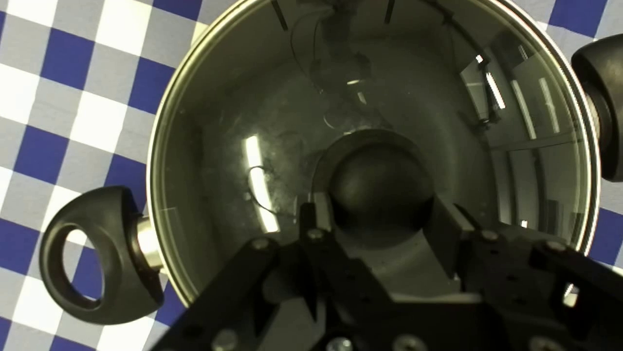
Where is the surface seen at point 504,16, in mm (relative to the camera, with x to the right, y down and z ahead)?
(100, -83, 185)

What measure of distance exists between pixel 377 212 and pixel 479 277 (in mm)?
55

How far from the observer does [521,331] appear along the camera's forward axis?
0.249 ft

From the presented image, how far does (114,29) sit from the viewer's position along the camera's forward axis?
0.31 meters

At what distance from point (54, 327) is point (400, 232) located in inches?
13.85

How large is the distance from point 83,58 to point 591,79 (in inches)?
14.86

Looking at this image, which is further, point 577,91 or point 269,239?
point 577,91

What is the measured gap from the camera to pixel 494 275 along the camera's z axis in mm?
98

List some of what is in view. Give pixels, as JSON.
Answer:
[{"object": "glass lid", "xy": [419, 97]}]

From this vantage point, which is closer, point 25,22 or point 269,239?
point 269,239

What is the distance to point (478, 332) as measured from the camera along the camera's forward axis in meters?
0.09

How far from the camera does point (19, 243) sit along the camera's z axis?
332 millimetres

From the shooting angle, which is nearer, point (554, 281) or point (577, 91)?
point (554, 281)

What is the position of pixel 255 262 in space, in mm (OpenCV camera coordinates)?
(-17, 26, 109)

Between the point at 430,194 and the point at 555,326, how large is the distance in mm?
85

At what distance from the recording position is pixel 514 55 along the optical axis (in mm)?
195

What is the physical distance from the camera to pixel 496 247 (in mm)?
118

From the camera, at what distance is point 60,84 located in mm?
319
